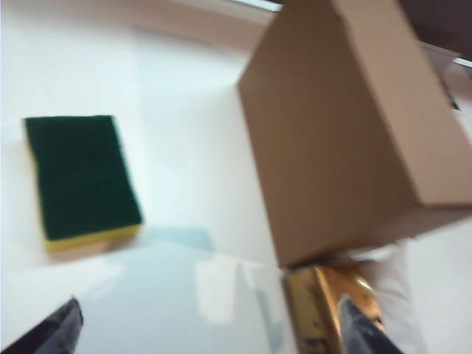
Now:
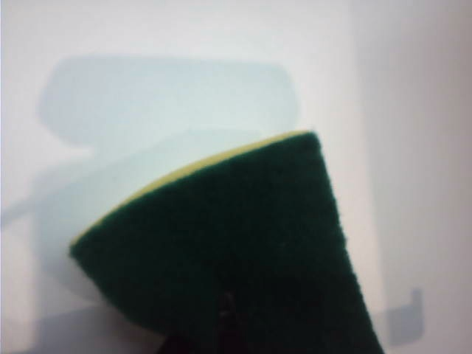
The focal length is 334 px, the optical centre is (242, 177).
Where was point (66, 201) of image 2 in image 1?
[5, 155]
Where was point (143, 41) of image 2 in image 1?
[42, 110]
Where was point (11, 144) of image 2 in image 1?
out of view
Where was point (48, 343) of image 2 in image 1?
out of view
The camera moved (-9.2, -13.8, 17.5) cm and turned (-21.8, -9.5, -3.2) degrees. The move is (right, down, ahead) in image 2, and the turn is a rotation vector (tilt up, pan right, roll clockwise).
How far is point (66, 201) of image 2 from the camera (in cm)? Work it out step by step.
Match in image 1: (5, 155)
Lens distortion: small
Corrected for the turn = (5, 155) rotated by (21.8, 9.5, 3.2) degrees = (66, 14)
Parallax in y = 14 − 201 = -187 px
Pixels from centre = 14 − 177 = -163 px
Depth = (focal length × move down − pixels from centre × move ahead) / parallax = (334 × (-13.8) − (-163) × 17.5) / (-187) = (-4609.2 − (-2852.5)) / (-187) = -1756.7 / (-187) = 9.4 cm
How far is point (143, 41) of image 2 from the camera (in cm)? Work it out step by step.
Match in image 1: (42, 110)
Lens distortion: small
Corrected for the turn = (42, 110) rotated by (21.8, 9.5, 3.2) degrees = (93, -39)
Parallax in y = -39 − 41 = -80 px
Pixels from centre = -39 − 177 = -216 px
Depth = (focal length × move down − pixels from centre × move ahead) / parallax = (334 × (-13.8) − (-216) × 17.5) / (-80) = (-4609.2 − (-3780)) / (-80) = -829.2 / (-80) = 10.4 cm
